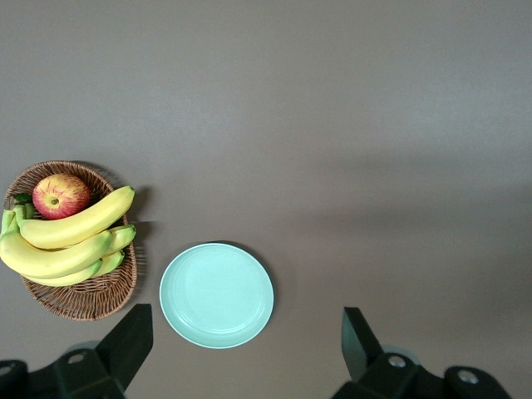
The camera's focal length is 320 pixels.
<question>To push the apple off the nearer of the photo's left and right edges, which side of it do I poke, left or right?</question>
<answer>right</answer>
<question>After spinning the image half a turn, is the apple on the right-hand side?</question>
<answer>yes</answer>
